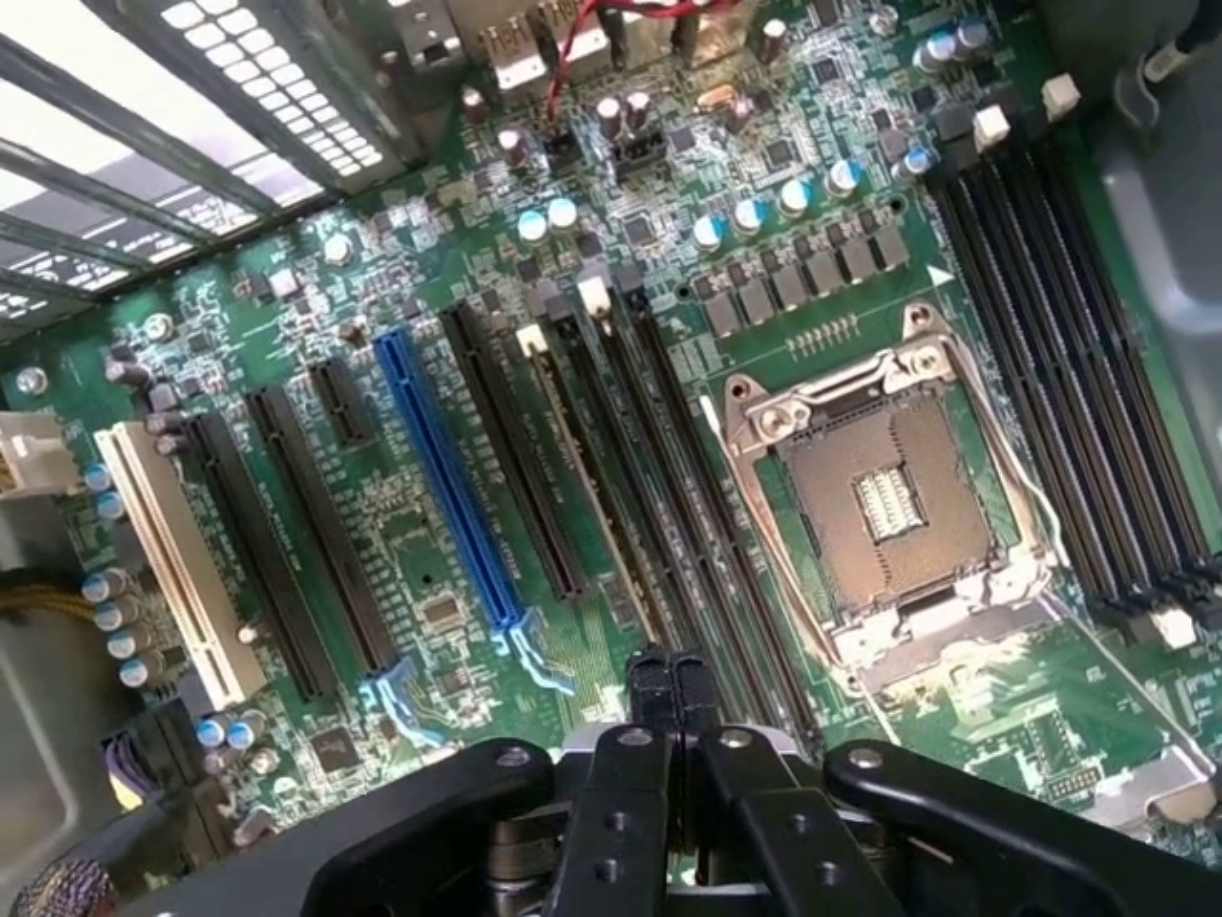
### Is the thin strip positioned on the right or on the left of the empty processor socket, as seen in the image?
1: left
2: right
1

### Does the empty processor socket measure wider than 3in?
1: Yes
2: No
2

